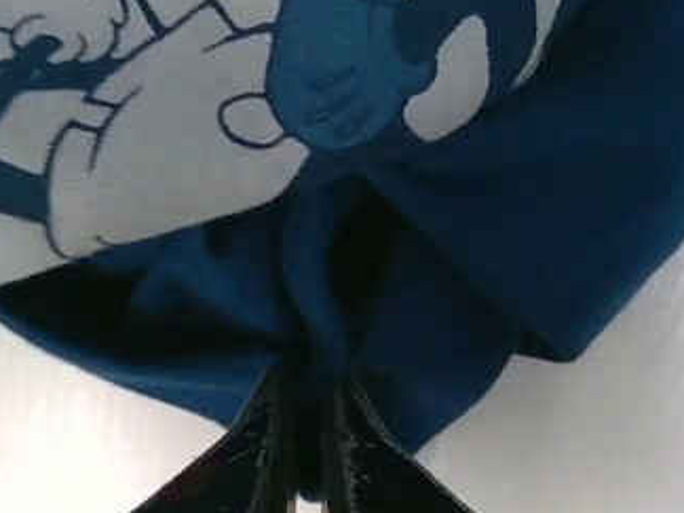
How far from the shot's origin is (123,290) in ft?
0.504

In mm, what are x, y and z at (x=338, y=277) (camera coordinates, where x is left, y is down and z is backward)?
(1, 3, -135)

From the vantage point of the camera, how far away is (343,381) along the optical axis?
0.432 feet

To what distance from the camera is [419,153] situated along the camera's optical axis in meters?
0.116

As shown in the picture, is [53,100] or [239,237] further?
[239,237]

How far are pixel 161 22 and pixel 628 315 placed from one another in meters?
0.088

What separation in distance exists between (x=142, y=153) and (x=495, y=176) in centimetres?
4.9

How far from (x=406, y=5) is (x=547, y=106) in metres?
0.025

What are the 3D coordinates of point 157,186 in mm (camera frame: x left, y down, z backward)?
(26, -10, -116)

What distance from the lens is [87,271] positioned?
156mm

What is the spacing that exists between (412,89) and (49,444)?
0.132 m

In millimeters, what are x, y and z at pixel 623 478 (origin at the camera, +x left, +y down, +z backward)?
(-51, 40, -150)

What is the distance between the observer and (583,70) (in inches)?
4.29

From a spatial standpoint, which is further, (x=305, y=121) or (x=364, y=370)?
(x=364, y=370)

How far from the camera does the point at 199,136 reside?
11.1 cm

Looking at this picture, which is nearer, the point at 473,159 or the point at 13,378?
the point at 473,159

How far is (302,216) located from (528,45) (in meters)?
0.044

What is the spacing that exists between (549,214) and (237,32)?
0.049 metres

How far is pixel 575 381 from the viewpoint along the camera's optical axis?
14.6 cm

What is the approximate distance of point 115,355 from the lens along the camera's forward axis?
153 mm

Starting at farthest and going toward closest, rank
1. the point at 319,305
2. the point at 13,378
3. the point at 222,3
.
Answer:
the point at 13,378 → the point at 319,305 → the point at 222,3

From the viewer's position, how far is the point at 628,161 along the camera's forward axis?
11.1 cm

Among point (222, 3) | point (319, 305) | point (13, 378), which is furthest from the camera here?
point (13, 378)
